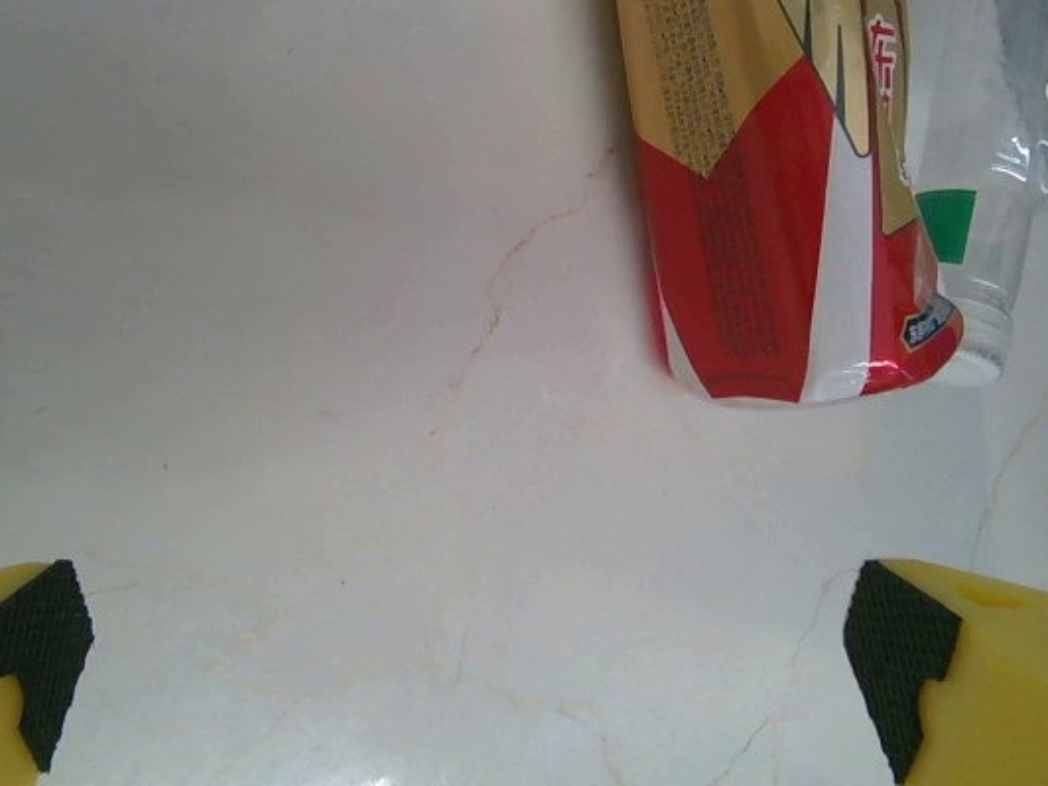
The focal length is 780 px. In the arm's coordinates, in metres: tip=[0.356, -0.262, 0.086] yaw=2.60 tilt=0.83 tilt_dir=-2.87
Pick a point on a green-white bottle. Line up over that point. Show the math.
Green-white bottle: at (999, 134)
Spot straight below the gripper: (250, 530)
Error right in the image ≈ 0.229 m
Error up in the image ≈ 0.108 m
Image right, in the arm's axes = (cos(yaw), sin(yaw)) = (cos(2.60), sin(2.60)) = (-0.857, 0.516)
Image up, in the arm's axes = (-sin(yaw), cos(yaw)) = (-0.516, -0.857)
Move = error right × image right + error up × image up = 0.229 × (-0.857, 0.516) + 0.108 × (-0.516, -0.857) = (-0.252, 0.026) m
New position = tip + move = (0.356, -0.262) + (-0.252, 0.026) = (0.104, -0.236) m
Length of the move = √((-0.252)² + 0.026²) = 0.253 m
Lined up before moving (within 0.02 m)? 0.253 ≥ 0.02, so no
